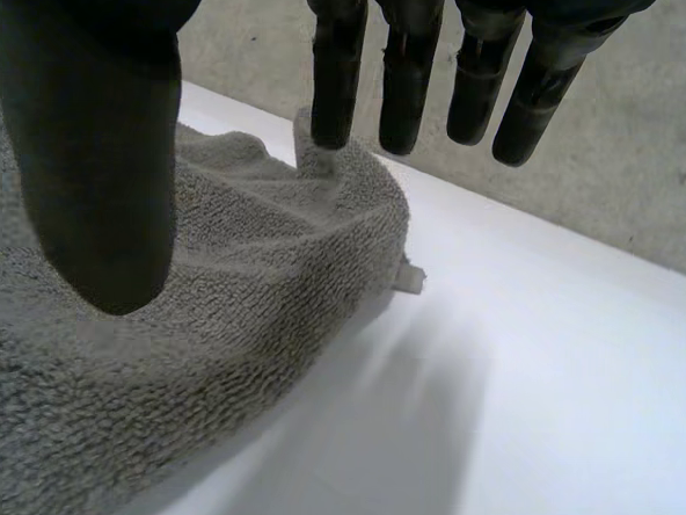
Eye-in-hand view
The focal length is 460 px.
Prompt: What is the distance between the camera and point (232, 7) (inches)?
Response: about 28.3 inches

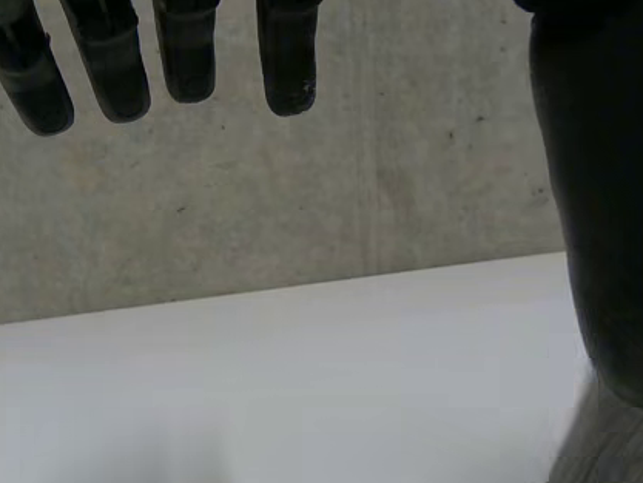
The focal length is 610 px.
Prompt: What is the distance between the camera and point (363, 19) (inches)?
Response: about 26.0 inches

